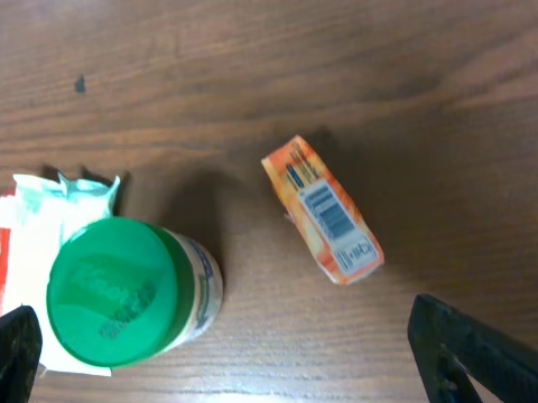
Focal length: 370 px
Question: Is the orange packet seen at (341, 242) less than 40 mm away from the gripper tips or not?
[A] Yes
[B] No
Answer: [B] No

